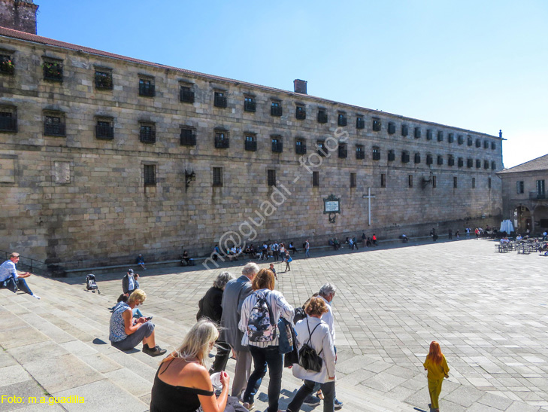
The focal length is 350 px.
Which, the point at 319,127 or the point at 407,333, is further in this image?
the point at 319,127

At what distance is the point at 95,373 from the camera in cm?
392

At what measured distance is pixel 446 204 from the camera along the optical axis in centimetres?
3896

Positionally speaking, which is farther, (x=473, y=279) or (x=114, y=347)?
(x=473, y=279)

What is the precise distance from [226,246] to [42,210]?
1032 cm

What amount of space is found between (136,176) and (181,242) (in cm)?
468

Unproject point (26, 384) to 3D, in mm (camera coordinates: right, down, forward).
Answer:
(-2568, 1849, 3630)

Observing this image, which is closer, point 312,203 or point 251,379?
point 251,379

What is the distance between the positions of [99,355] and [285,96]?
24018mm

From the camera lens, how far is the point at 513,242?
27.7 m

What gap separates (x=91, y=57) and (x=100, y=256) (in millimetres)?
10399

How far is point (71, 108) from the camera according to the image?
17759 millimetres

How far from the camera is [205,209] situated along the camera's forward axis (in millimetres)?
22227

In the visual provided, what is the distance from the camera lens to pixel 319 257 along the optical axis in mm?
23687

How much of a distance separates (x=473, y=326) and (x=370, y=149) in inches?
976

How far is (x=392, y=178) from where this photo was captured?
33.8 m

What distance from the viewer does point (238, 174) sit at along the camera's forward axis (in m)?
23.7

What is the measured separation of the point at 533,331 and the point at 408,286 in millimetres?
5502

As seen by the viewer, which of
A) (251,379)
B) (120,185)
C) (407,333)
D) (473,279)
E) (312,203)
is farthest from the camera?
(312,203)

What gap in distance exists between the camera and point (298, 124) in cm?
2707

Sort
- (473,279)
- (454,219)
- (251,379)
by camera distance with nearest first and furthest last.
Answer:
(251,379) < (473,279) < (454,219)

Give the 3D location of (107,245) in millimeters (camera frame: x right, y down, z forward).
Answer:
(-8916, 2134, 18737)

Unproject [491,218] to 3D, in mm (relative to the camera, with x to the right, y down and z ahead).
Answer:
(28240, 1650, 45096)
